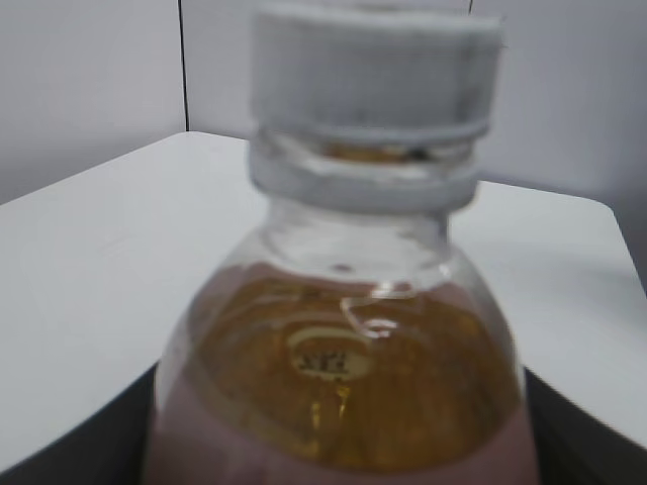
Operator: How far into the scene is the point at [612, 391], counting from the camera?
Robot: The depth is 0.303 m.
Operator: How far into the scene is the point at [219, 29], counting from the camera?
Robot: The depth is 0.623 m.
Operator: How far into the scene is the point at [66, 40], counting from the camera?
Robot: The depth is 0.520 m.
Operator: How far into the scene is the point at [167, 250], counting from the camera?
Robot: The depth is 0.406 m.
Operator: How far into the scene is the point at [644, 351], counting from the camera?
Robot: The depth is 0.338 m.
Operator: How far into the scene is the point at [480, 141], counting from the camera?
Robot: The depth is 0.569 m.
